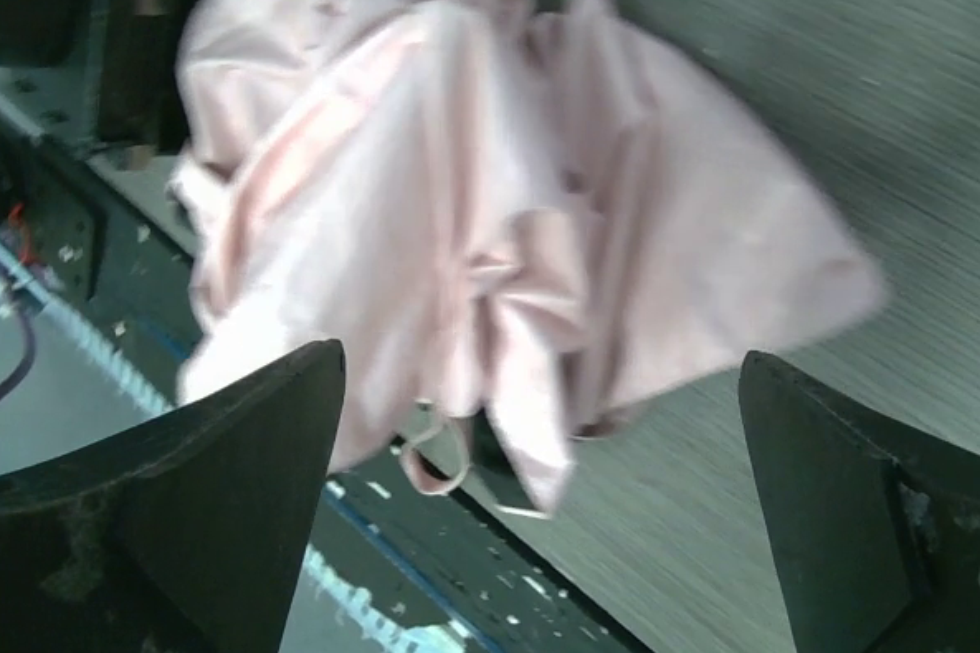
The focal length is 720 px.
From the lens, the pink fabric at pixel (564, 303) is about 19 centimetres away.
